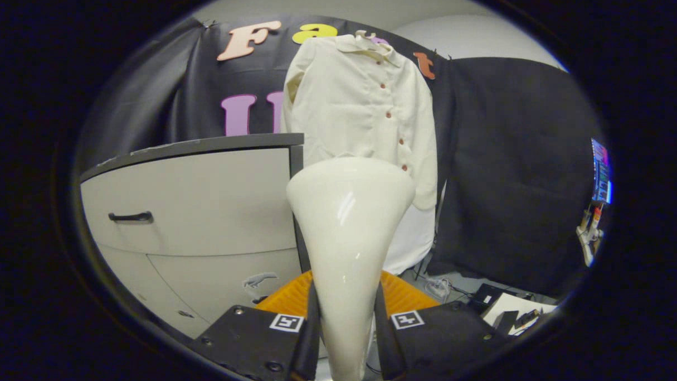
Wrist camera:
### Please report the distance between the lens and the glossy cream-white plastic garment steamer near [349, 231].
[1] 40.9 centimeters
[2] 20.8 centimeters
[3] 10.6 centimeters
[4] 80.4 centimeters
3

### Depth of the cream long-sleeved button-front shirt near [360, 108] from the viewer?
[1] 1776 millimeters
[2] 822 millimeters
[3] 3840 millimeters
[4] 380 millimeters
4

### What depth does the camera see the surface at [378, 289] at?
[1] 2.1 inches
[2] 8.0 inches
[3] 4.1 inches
3

